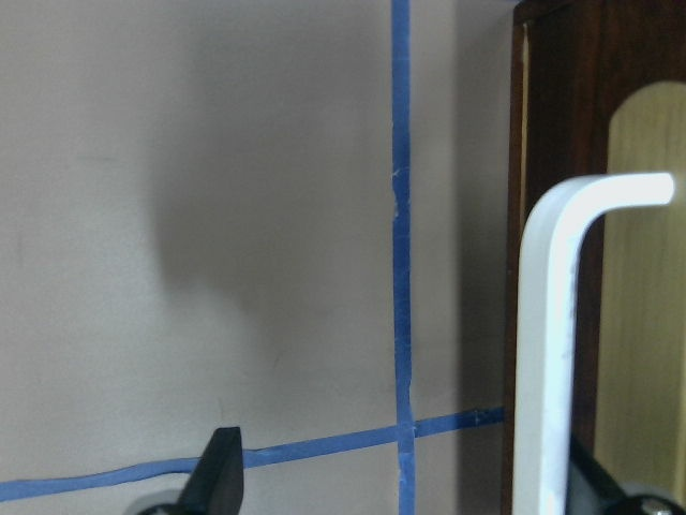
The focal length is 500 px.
the white handle at [547, 344] z distance from camera: 14.2 centimetres
more distant of the spot at [108, 256] / the spot at [449, 240]: the spot at [449, 240]
the spot at [346, 424] z distance from camera: 27.6 centimetres
the spot at [271, 440] z-depth: 26.6 centimetres
Distance (the spot at [108, 256], the white handle at [547, 344]): 19.3 centimetres
distance the spot at [271, 440] to the spot at [449, 240]: 14.5 centimetres
foreground pick, the spot at [478, 432] vs the spot at [205, 442]: the spot at [205, 442]
depth to the spot at [321, 350]: 26.6 centimetres
